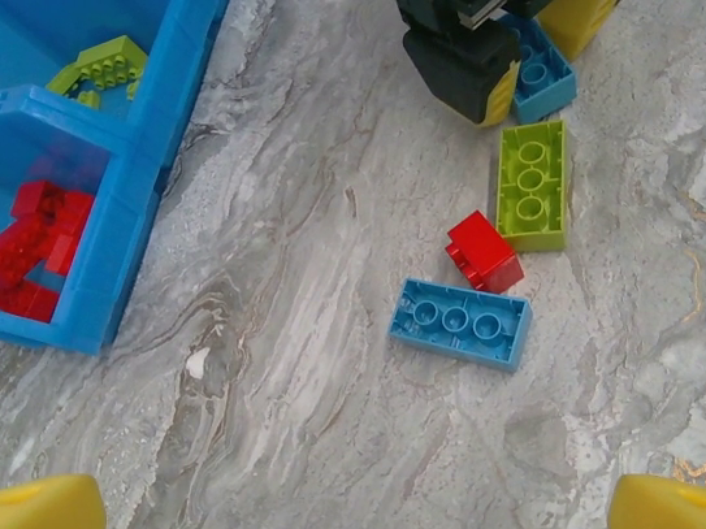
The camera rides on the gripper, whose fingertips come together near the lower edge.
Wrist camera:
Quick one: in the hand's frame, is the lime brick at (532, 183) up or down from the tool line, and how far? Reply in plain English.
In gripper coordinates, the vertical delta from the gripper's pointing axis to the lime brick at (532, 183) is 0.018 m up.
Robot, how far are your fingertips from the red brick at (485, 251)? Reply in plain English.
Distance from the fingertips to the red brick at (485, 251): 0.177 m.
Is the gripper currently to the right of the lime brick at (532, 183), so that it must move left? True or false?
false
